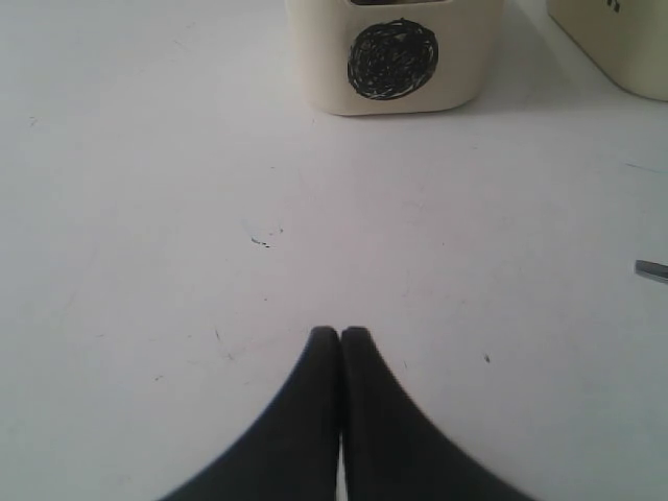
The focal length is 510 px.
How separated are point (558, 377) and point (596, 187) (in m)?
0.160

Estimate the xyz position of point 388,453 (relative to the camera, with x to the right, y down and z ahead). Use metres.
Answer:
(0.008, 0.030, 0.069)

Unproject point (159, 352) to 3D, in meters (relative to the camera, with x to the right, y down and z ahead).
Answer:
(-0.089, 0.064, 0.267)

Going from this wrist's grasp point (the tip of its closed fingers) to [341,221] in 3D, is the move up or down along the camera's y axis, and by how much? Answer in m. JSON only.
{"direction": "up", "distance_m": 0.035}

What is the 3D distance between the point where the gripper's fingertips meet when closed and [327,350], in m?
0.019

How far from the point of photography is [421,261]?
307 mm

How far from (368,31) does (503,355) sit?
23.7 cm

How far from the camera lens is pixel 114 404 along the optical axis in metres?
0.246

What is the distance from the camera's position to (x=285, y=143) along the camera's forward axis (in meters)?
0.405

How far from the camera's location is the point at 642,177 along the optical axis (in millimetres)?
357

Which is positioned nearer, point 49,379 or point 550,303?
point 49,379

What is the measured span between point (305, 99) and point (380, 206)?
0.155 metres

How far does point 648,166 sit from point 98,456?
381mm

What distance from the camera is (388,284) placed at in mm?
294

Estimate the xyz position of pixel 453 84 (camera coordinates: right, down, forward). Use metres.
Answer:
(0.096, -0.113, 0.408)

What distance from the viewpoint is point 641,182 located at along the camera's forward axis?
13.93 inches

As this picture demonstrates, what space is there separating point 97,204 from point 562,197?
1.037 feet

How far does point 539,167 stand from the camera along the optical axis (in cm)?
37.1

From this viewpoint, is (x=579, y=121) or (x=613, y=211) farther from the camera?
(x=579, y=121)

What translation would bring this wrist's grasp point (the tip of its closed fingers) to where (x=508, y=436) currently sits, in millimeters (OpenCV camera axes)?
(76, 60, 108)

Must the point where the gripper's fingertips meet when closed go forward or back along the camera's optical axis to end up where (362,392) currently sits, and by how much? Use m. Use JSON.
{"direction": "back", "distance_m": 0.033}

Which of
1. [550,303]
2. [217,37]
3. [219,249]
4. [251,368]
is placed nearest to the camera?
[251,368]

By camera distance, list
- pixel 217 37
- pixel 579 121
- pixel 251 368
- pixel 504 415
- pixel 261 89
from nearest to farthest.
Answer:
pixel 504 415
pixel 251 368
pixel 579 121
pixel 261 89
pixel 217 37

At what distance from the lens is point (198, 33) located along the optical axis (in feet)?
1.848

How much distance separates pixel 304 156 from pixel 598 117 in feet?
0.776

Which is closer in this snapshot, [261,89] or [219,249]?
[219,249]

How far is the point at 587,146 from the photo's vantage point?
0.386 metres
